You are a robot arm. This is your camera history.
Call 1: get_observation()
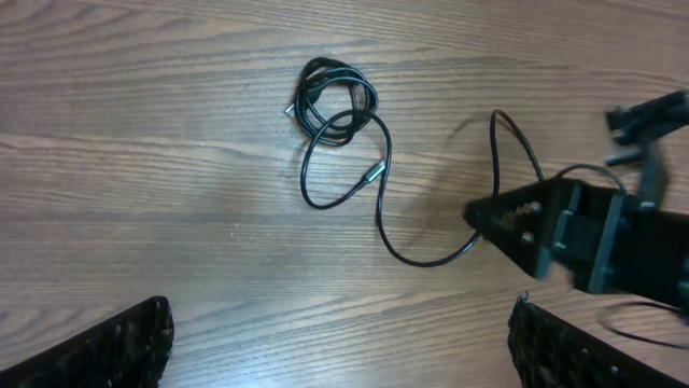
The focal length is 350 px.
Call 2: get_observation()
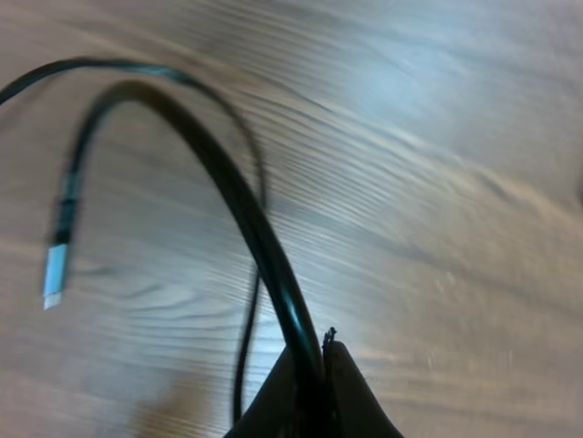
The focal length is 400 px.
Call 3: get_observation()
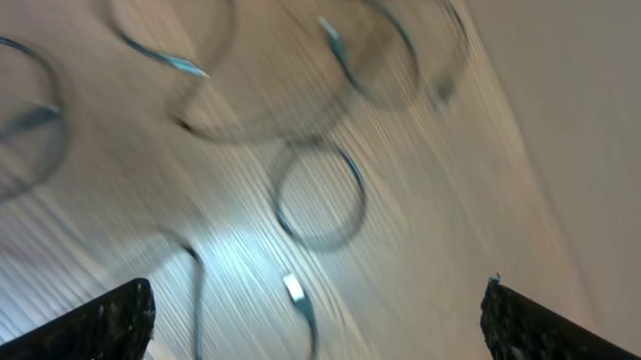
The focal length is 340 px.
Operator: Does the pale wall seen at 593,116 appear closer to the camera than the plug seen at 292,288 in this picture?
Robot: nope
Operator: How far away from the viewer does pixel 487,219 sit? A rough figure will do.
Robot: 19 inches
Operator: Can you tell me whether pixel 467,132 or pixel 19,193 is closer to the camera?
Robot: pixel 19,193
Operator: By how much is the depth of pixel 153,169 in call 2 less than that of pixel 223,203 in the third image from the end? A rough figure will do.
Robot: 3 inches
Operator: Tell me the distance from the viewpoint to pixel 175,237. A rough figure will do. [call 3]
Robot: 12 inches
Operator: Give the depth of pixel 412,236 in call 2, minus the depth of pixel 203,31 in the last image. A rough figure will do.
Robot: -2 inches
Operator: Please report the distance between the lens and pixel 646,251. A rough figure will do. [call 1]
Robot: 8 inches
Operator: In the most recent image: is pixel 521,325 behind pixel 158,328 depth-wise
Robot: nope
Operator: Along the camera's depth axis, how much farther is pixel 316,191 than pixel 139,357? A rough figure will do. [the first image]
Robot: 12 inches
